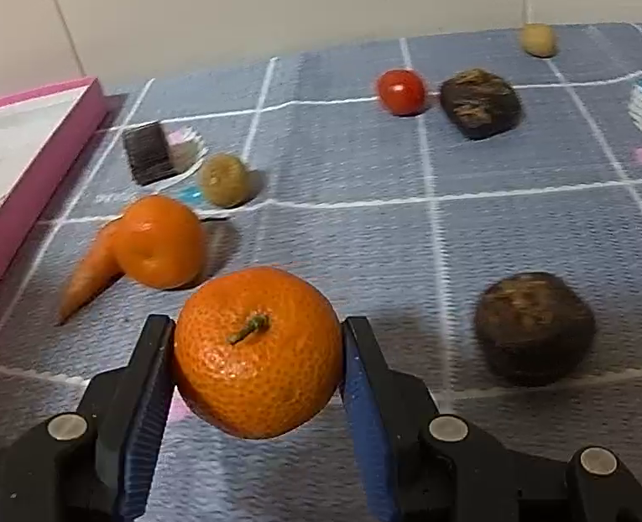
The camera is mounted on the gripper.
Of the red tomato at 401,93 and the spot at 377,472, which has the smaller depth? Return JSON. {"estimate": "spot at 377,472"}
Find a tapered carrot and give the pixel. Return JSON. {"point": [90, 279]}
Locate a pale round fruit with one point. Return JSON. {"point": [540, 39]}
